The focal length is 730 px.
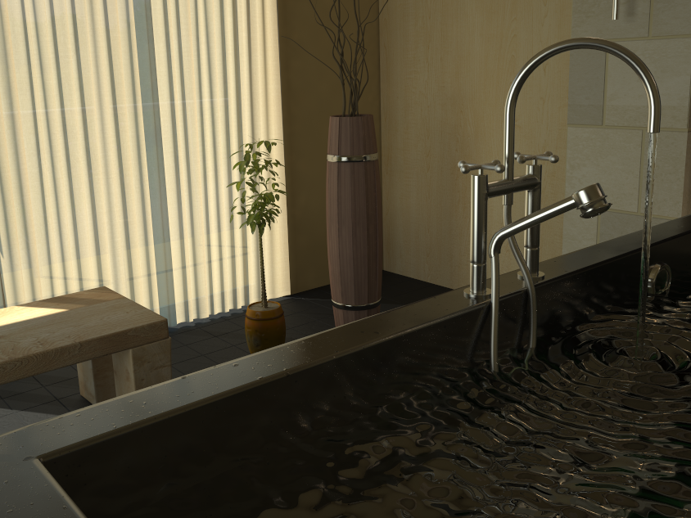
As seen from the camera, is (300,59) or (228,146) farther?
(300,59)

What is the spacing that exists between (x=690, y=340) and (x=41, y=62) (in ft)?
8.15

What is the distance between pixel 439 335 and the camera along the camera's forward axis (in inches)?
49.3

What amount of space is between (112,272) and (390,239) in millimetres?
1657

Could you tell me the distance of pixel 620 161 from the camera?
2.68m

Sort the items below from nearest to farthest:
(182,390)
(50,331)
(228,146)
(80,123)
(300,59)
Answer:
1. (182,390)
2. (50,331)
3. (80,123)
4. (228,146)
5. (300,59)

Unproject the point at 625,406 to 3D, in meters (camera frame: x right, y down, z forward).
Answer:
(0.44, 0.23, 1.18)

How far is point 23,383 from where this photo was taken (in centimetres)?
285

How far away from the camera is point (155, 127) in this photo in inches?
124

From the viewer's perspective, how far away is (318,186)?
386 cm

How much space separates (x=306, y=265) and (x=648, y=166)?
2748 millimetres

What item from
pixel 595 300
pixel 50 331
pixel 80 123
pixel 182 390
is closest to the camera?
pixel 182 390

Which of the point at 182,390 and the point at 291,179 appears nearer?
the point at 182,390

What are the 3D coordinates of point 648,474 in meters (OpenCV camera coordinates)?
(0.40, 0.28, 0.98)

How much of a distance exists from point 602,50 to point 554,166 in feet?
6.86

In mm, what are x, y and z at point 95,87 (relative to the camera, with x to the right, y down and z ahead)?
(-1038, -713, 2956)

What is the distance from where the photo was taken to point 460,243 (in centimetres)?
379

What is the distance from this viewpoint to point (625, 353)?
1.37 metres

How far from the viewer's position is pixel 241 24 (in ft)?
10.9

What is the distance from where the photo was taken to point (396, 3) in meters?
3.80

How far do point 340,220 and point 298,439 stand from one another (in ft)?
6.57

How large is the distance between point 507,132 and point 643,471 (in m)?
0.63
